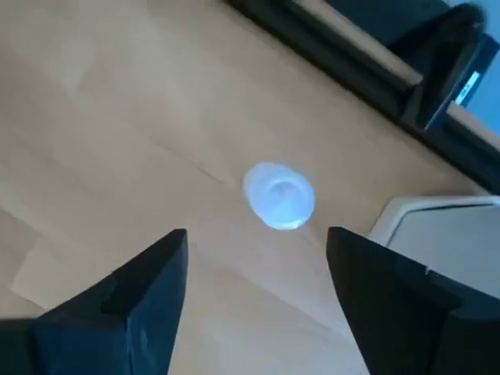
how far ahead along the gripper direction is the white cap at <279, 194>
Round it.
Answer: 5 inches
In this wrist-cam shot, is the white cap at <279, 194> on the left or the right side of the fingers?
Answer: Right
